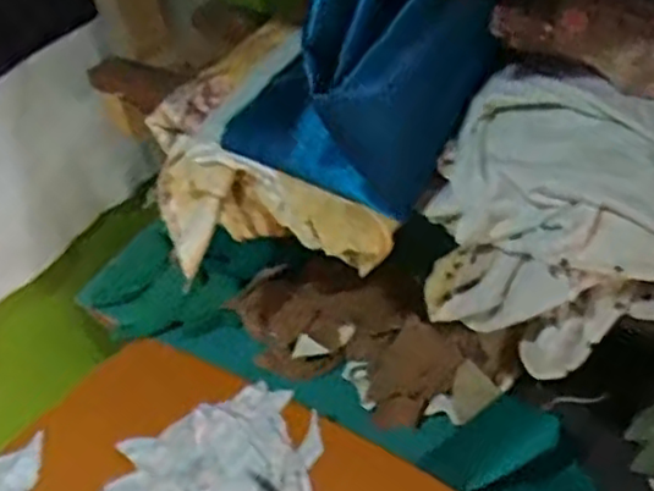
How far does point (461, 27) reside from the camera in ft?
1.855

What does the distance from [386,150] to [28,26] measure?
0.506 m

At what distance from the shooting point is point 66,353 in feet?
3.386

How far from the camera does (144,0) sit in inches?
35.72

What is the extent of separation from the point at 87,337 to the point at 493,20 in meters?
0.694

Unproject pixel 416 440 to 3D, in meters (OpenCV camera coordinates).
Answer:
(0.087, 0.189, 0.756)

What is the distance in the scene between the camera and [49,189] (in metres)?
0.986

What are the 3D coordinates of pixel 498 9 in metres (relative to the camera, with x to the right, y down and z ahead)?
(0.122, -0.167, 0.565)

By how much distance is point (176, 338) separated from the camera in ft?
2.982

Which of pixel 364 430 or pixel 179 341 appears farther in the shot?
pixel 179 341

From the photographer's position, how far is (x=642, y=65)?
20.67 inches

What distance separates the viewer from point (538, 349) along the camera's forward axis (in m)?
0.577

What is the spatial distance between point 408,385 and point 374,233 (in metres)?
0.263

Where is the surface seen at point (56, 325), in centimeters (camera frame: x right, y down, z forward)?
(-34.2, 10.3, 103.0)

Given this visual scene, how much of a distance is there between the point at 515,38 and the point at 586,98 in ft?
0.230

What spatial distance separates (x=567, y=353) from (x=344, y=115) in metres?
0.232

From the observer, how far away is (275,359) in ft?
2.791

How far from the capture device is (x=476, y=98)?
594 mm

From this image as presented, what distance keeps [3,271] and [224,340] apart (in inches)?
11.01

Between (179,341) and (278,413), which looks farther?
(179,341)

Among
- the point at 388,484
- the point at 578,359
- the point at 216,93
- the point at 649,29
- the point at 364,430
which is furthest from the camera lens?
the point at 364,430

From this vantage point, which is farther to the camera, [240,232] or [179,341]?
[179,341]

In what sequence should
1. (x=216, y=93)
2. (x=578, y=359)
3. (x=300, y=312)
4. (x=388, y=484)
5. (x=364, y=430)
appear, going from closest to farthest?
(x=578, y=359) < (x=388, y=484) < (x=216, y=93) < (x=364, y=430) < (x=300, y=312)
